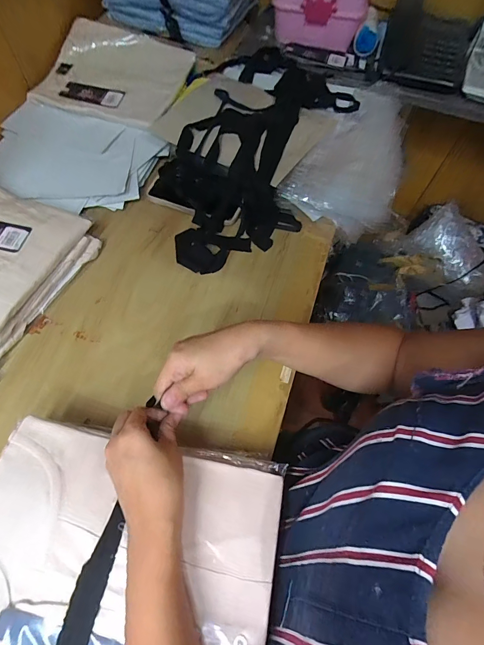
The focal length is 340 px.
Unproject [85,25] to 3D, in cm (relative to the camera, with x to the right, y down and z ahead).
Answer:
(-30.0, -57.0, 65.5)

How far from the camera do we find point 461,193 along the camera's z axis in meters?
0.926

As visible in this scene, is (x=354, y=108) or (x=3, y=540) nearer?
(x=3, y=540)

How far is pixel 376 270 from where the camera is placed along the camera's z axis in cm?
93.3

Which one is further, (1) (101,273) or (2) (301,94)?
(2) (301,94)

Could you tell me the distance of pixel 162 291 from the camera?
0.488 meters

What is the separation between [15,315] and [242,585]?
393 millimetres

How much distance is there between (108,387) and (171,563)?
23.9cm

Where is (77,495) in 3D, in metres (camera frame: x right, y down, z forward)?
(-0.143, 0.150, 0.287)

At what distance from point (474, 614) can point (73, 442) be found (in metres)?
0.314

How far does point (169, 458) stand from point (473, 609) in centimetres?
20.8

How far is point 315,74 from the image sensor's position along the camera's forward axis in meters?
0.634

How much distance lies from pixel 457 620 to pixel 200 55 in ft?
2.805

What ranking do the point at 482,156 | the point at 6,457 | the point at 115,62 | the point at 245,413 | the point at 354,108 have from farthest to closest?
the point at 482,156
the point at 115,62
the point at 354,108
the point at 245,413
the point at 6,457

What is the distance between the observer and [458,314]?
28.56 inches

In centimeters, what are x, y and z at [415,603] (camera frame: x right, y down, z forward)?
(8.1, 13.1, 15.4)

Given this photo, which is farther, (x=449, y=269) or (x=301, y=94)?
(x=449, y=269)

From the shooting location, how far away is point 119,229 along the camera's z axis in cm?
53.9

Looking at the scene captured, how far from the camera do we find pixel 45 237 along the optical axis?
18.14 inches

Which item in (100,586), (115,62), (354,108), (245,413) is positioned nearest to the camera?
(100,586)

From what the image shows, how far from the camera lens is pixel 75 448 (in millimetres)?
314

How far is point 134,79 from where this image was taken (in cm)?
63.3

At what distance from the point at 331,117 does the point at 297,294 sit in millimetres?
335
